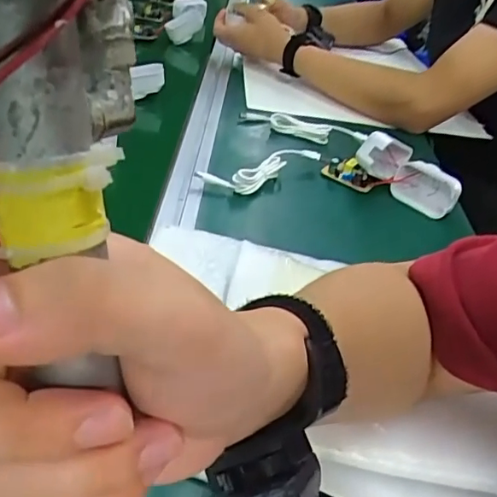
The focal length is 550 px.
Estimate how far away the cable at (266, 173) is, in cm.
63.2
